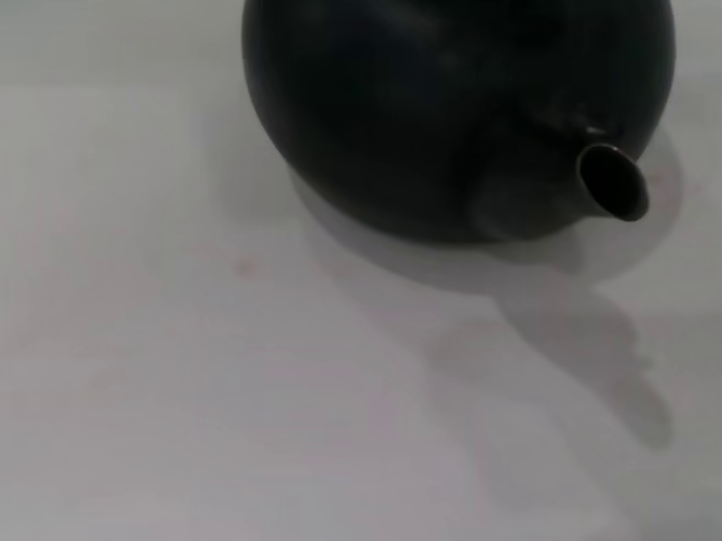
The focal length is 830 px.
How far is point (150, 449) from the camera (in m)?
0.215
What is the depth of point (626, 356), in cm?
24.9
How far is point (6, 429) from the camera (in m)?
0.215
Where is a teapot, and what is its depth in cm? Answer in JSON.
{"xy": [459, 63], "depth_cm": 21.0}
